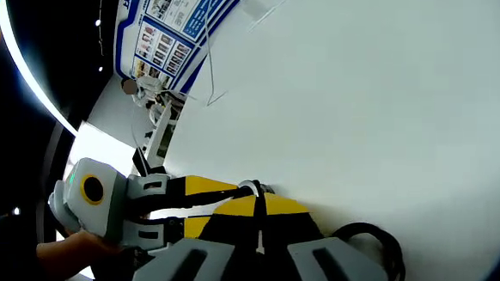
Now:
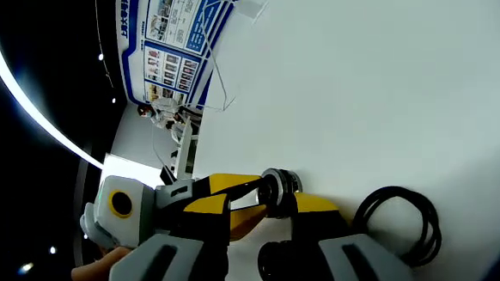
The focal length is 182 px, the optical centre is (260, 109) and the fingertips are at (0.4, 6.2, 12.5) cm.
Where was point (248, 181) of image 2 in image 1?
[225, 189]
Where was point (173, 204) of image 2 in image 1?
[146, 198]
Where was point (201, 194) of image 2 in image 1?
[175, 193]
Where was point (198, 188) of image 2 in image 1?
[172, 187]
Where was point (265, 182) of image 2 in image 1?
[240, 192]
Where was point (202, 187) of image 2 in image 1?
[177, 187]
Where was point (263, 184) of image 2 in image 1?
[238, 194]
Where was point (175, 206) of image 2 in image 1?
[150, 199]
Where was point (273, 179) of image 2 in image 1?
[250, 191]
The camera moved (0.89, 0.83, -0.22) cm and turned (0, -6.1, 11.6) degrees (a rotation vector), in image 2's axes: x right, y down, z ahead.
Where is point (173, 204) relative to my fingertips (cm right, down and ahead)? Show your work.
In image 1: (146, 198)
Lens distortion: too large to triangulate
Depth ≈ 15.0 cm
Right of the camera ≈ -8.7 cm
Down from the camera ≈ 9.6 cm
From the fingertips = (right, down, depth) − fingertips = (-8.7, 9.6, 15.0) − (0.4, 6.2, 12.5) = (-9.1, 3.4, 2.5) cm
Would closing now pinch that exact spot? no
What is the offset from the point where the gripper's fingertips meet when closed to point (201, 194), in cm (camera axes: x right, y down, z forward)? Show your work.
In image 1: (175, 193)
Lens distortion: too large to triangulate
Depth ≈ 14.8 cm
Right of the camera ≈ -5.4 cm
Down from the camera ≈ 7.8 cm
From the fingertips = (right, down, depth) − fingertips = (-5.4, 7.8, 14.8) − (0.4, 6.2, 12.5) = (-5.8, 1.6, 2.3) cm
Would closing now pinch that exact spot? no
